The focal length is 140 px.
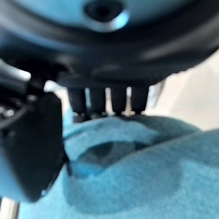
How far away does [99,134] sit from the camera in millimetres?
105

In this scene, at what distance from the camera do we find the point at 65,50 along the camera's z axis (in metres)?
0.053

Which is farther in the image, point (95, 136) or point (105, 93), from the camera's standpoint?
point (105, 93)

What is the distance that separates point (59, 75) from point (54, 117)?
22 millimetres

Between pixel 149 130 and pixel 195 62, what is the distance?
5.7cm

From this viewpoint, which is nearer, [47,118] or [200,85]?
[47,118]

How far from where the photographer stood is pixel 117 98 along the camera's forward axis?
0.129 m

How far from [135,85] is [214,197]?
3.13 inches

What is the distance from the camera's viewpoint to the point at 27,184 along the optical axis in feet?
0.225

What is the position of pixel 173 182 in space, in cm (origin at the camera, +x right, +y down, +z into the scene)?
(3.9, 4.5, 8.2)

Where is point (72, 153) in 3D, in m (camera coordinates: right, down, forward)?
(-0.026, 0.031, 0.096)

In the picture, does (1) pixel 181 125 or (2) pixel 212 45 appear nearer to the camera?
(2) pixel 212 45

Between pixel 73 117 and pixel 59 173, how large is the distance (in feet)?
0.227

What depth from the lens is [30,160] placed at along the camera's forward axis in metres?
0.067

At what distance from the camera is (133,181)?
0.085m

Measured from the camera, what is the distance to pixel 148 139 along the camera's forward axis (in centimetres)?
10.4

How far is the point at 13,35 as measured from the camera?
0.049m
